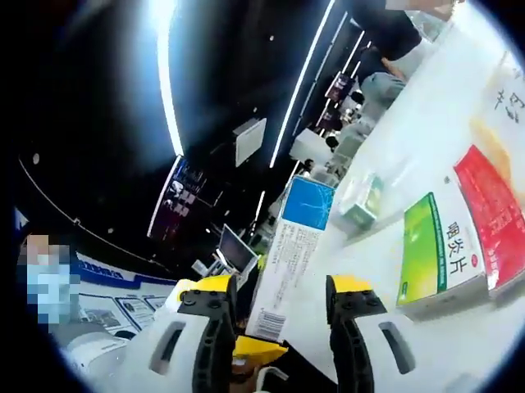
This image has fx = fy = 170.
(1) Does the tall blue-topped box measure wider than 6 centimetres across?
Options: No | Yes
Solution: No
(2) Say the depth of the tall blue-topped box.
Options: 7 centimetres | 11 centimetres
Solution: 11 centimetres
